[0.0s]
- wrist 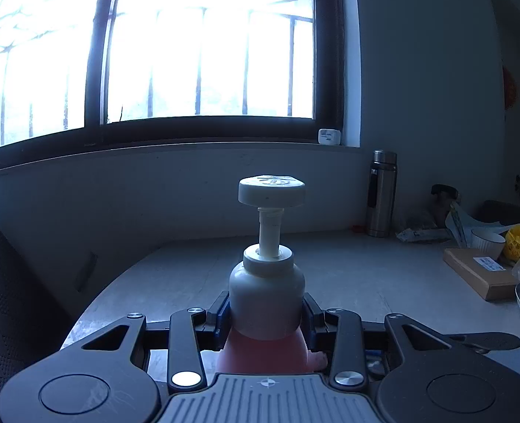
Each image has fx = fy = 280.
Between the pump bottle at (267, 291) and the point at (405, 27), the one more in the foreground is the pump bottle at (267, 291).
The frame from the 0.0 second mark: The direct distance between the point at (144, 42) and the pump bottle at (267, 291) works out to 99 cm.
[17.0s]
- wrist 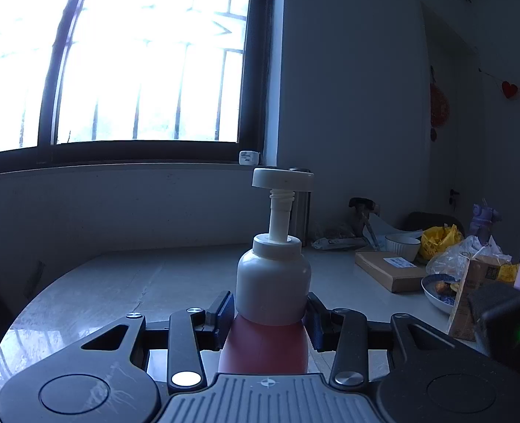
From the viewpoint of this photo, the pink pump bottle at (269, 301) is 12 cm away.
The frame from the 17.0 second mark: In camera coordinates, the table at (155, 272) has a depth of 64 cm.
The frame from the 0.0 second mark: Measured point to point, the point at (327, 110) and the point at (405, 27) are 46 cm apart.
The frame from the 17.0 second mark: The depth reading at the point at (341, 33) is 99 cm.
